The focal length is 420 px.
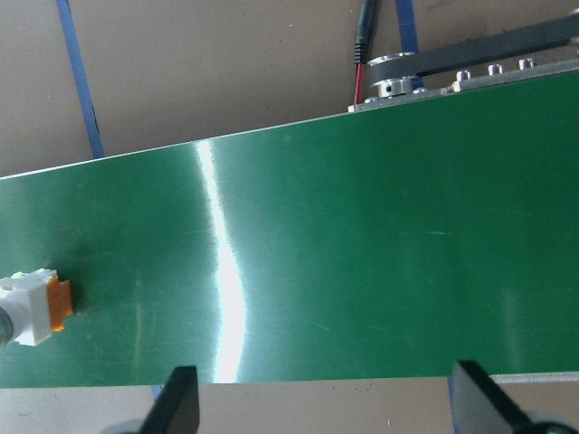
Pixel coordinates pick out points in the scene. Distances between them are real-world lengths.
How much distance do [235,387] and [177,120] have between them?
0.727 ft

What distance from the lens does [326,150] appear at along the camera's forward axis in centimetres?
22.3

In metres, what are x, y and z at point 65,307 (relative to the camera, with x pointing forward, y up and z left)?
(0.273, -0.060, 0.149)

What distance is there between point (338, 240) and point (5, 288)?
7.85 inches

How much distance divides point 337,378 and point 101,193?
0.595 ft

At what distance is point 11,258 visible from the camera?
0.282 meters

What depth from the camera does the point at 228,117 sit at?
0.993 feet

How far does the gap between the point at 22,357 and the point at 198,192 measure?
0.186 m

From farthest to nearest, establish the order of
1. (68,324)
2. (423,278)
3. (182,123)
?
(182,123)
(68,324)
(423,278)

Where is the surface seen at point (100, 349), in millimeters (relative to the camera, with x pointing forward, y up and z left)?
(280, -89, 129)

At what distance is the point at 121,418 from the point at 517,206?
1.223 feet

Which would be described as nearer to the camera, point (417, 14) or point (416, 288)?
point (416, 288)

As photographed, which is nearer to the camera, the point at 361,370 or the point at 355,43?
the point at 361,370

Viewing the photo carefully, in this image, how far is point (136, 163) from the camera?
24.9cm

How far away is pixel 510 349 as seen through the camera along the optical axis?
0.219 meters

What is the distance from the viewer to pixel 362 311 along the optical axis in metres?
0.234

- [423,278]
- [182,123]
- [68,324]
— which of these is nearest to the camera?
[423,278]

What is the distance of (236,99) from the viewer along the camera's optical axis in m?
0.299

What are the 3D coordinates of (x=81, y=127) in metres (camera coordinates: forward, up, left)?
(0.330, 0.070, 0.167)

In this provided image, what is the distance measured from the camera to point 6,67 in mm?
334

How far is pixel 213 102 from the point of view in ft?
0.994

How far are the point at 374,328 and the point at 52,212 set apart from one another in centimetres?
21.3

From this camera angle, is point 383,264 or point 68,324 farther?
point 68,324
